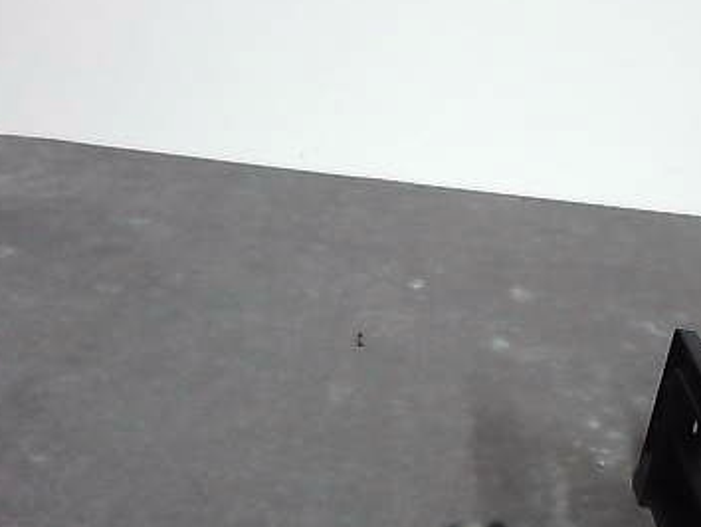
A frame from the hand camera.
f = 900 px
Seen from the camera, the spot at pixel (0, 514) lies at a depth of 34 cm.
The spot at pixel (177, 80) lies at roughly 74 cm from the camera.
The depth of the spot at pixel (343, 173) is 75 cm.
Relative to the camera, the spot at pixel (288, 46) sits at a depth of 72 cm.
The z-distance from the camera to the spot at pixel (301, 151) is 75 cm.
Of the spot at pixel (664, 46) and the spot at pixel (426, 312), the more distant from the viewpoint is the spot at pixel (664, 46).
